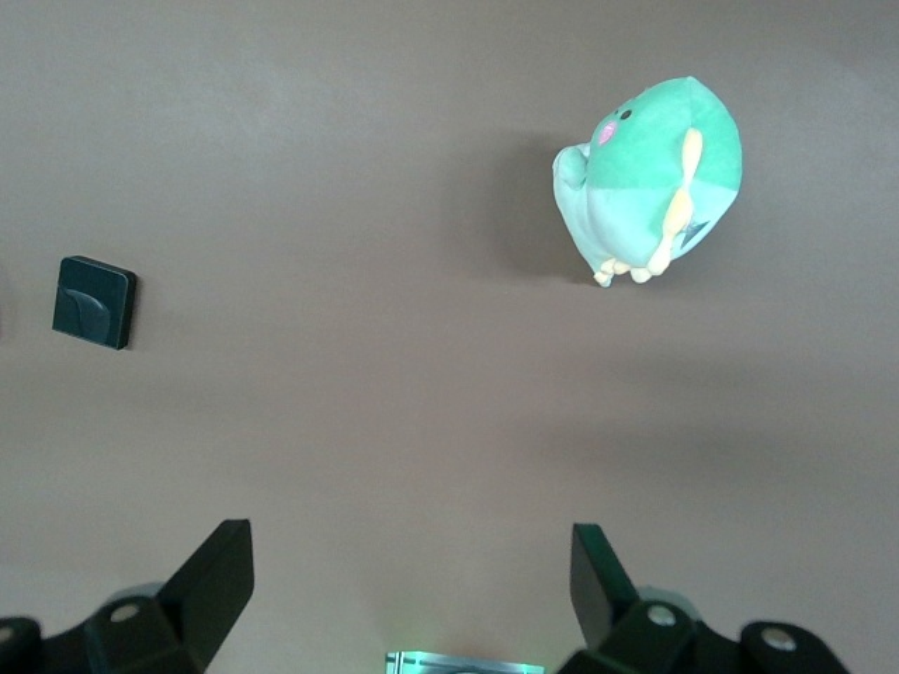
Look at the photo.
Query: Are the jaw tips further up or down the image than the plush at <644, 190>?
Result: down
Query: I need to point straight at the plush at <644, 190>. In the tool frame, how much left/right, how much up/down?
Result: right 0.140 meters and up 0.135 meters
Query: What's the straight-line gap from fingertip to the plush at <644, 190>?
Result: 0.289 meters
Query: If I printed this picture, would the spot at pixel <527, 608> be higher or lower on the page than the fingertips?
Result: lower
